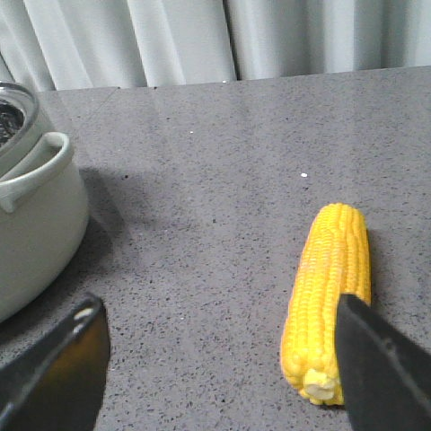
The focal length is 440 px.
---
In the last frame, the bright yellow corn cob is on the right.
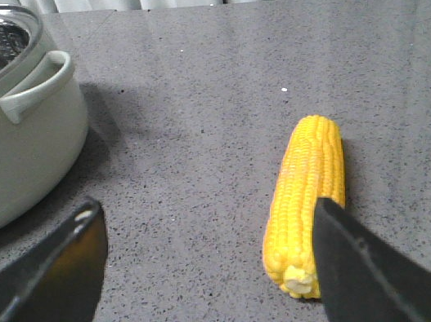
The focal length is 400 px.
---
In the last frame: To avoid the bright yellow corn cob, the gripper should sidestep left.
